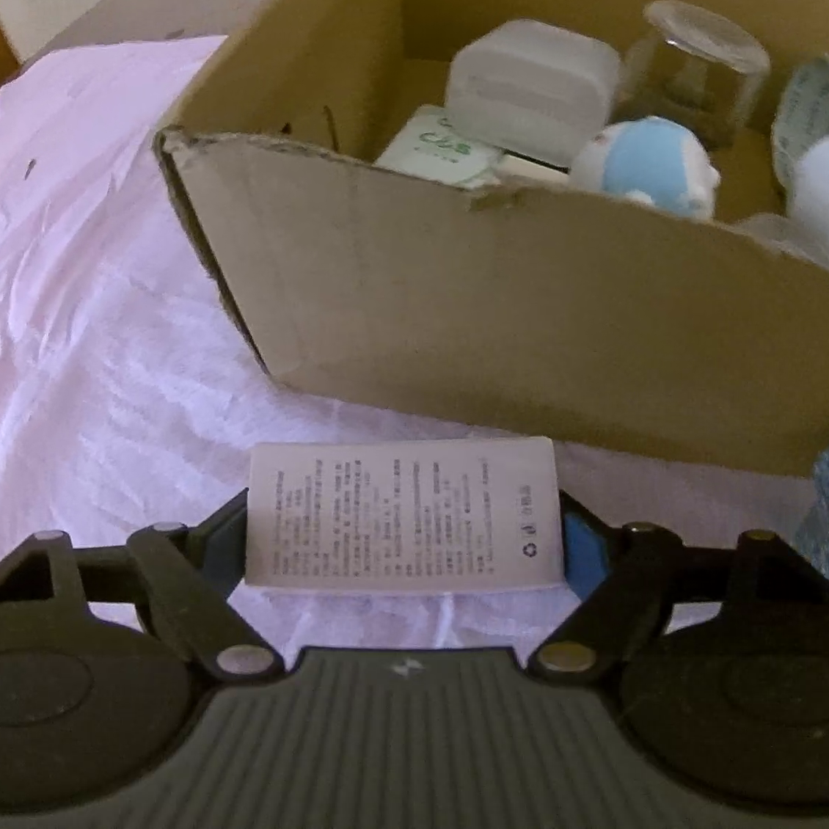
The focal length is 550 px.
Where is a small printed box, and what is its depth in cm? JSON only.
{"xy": [406, 507], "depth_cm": 12.3}
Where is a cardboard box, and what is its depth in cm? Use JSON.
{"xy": [560, 316], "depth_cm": 9.7}
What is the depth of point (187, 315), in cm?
18.1
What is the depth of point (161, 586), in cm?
7.4
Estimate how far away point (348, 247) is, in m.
0.094
